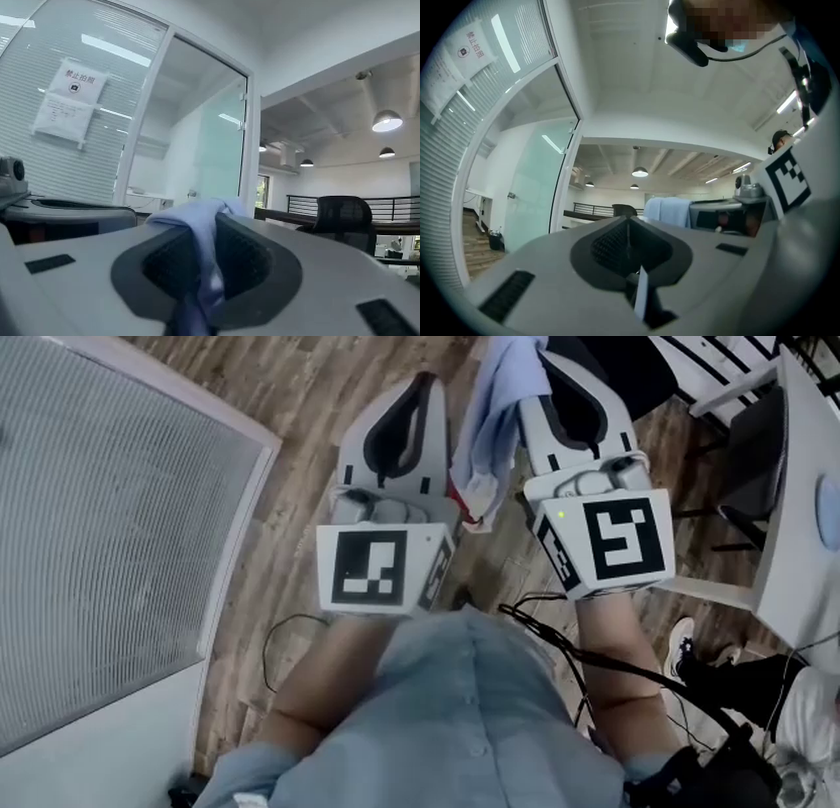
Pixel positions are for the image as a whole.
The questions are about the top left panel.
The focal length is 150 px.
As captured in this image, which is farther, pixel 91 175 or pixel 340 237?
pixel 91 175

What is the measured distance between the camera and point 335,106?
334.0 centimetres

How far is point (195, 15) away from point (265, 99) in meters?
1.179

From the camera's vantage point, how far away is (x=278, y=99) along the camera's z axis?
1.453 metres

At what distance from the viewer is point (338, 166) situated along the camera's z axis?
16.497 ft

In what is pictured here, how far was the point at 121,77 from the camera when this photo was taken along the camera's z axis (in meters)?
0.803

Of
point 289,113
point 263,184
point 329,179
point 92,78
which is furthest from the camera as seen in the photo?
point 263,184

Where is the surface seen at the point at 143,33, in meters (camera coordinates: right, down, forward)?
(-0.536, -1.026, 0.844)

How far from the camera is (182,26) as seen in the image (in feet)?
3.270

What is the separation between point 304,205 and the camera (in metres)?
6.264

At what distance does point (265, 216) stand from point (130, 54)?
1706mm

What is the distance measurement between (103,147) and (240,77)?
145.1cm

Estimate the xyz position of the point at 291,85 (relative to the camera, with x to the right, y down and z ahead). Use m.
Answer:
(0.782, -0.756, 1.178)

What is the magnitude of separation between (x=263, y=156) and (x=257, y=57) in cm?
465.8

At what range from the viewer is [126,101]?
32.91 inches

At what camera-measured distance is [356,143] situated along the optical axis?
4.418 meters

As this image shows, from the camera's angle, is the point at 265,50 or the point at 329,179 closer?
the point at 265,50
